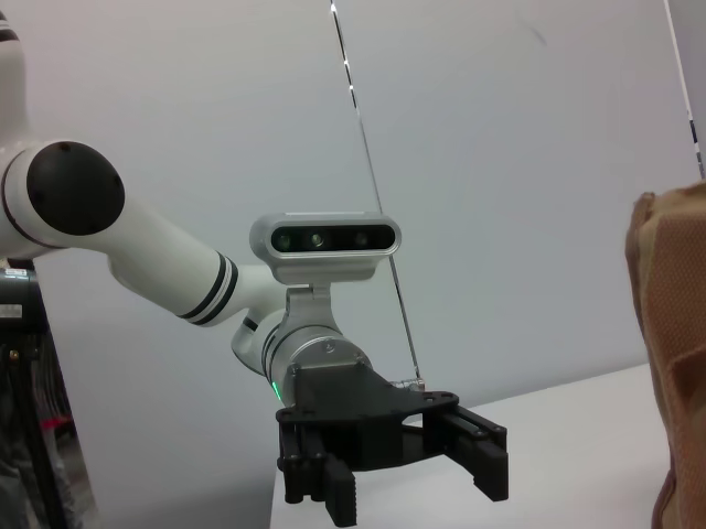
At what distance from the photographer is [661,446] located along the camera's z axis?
0.616 metres

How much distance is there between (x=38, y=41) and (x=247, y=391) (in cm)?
48.6

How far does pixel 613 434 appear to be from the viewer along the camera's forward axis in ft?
2.182

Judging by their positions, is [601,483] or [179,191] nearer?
[601,483]

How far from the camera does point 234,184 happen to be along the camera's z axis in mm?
812

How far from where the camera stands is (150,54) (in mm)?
802

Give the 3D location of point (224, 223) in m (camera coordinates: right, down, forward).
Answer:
(-0.165, -0.052, 0.812)

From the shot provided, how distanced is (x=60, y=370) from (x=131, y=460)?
139 mm

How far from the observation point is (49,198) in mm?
411

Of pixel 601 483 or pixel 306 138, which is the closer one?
pixel 601 483

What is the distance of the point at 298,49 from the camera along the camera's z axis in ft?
2.651

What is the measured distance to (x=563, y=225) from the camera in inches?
32.63

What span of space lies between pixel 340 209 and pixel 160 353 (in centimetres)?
28.2

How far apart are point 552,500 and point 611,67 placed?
530mm

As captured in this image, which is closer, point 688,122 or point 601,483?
point 601,483

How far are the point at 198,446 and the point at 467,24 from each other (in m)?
0.612

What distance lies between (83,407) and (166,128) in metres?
0.353

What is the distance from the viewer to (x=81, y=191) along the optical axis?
421mm

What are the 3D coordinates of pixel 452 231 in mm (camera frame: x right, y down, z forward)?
(114, -42, 825)

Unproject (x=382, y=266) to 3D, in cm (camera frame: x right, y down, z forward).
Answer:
(2.7, 0.0, 82.6)

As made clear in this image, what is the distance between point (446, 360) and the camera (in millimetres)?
830
